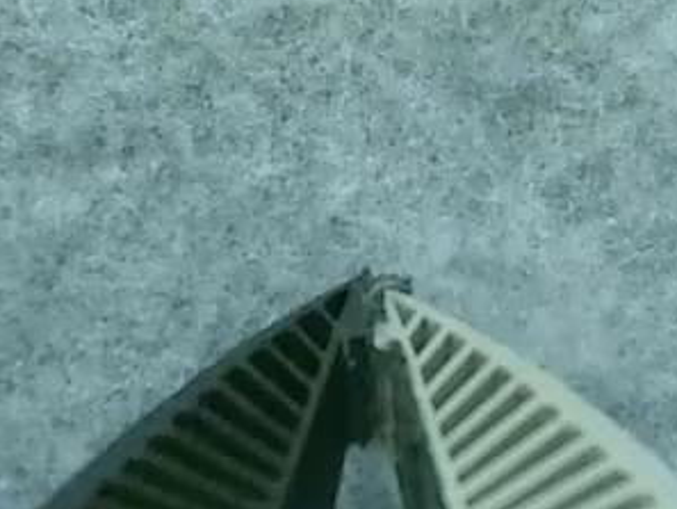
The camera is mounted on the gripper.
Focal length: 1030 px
For point (251, 352) versus point (545, 131), the deeper object is point (545, 131).
Going straight from point (215, 284) to point (384, 389) covers 3.2 cm.
The estimated depth of point (416, 44) from the camera is 14.0 cm.
The camera is separated from point (384, 389) by 12.3 cm.
The distance between the camera and point (475, 197) comes out to 13.9 cm.
